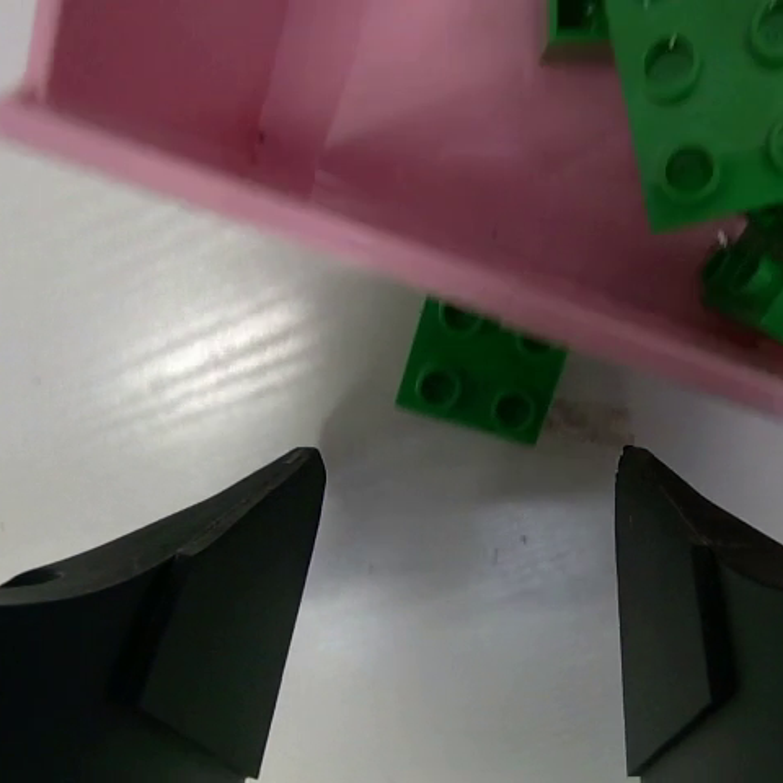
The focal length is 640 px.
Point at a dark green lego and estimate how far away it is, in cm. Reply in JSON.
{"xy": [486, 364], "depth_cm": 13.0}
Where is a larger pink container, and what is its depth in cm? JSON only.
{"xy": [441, 196], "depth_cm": 13.6}
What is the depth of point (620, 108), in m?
0.13
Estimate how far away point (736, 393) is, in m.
0.07
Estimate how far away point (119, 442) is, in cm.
15.4
